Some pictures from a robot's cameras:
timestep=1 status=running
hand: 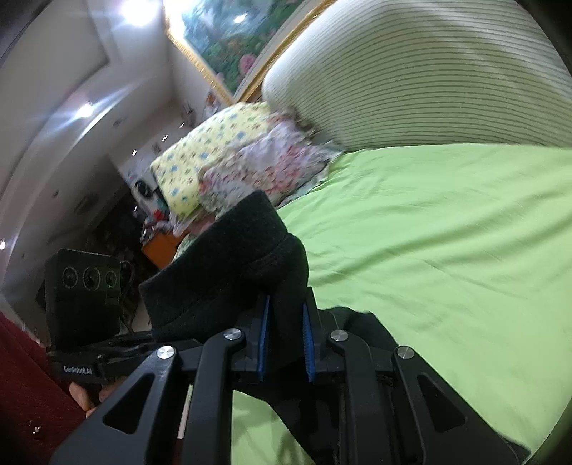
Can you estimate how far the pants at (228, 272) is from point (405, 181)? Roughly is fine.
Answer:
Around 32 centimeters.
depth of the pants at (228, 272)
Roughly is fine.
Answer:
About 11 centimeters.
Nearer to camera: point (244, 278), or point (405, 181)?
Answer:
It's point (244, 278).
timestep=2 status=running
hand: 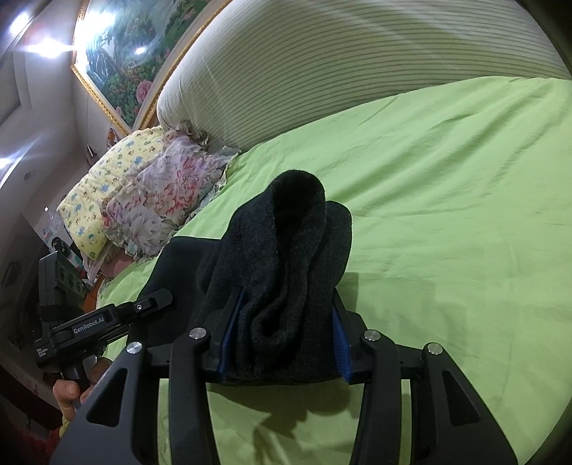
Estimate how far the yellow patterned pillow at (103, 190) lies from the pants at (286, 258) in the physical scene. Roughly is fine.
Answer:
My estimate is 68 centimeters.
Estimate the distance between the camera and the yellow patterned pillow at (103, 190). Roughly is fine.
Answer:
47 centimeters or so.
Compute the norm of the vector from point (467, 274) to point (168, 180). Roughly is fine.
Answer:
approx 61 centimeters
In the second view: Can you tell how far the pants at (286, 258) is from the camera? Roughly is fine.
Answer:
About 10 centimeters from the camera.
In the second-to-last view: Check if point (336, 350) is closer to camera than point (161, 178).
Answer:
Yes
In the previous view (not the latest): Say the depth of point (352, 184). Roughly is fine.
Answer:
Looks like 43 centimeters.
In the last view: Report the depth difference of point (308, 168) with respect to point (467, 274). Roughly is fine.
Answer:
20 centimeters.
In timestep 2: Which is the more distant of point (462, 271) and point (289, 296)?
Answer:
Point (462, 271) is farther.
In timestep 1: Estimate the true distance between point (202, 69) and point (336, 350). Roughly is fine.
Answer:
About 148 centimeters apart.
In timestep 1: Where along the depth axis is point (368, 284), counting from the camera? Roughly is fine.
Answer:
Around 27 centimeters.
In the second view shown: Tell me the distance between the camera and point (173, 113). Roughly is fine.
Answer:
I'd estimate 48 centimeters.
